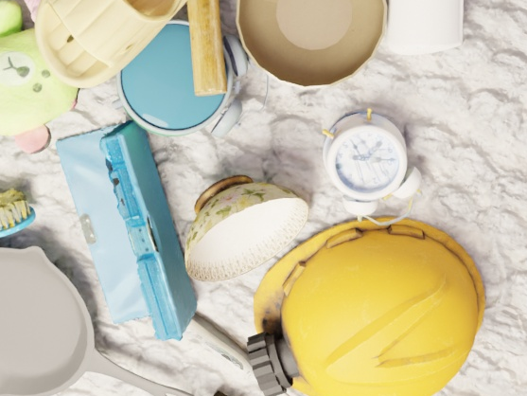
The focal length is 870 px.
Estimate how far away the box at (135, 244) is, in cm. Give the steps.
Edge pixels: (98, 128), (163, 340)
Actual span ≈ 24.2 cm
Span in the image = sqrt((163 - 98)^2 + (340 - 128)^2) = 222 px
Distance from the camera = focal length * actual span / span in the image = 870 * 24.2 / 222 = 94.8 cm
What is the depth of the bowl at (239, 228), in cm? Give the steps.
Edge pixels: (189, 227), (303, 227)
Actual span ≈ 12.2 cm
Span in the image = 303 - 189 = 114 px
Distance from the camera = focal length * actual span / span in the image = 870 * 12.2 / 114 = 93.1 cm
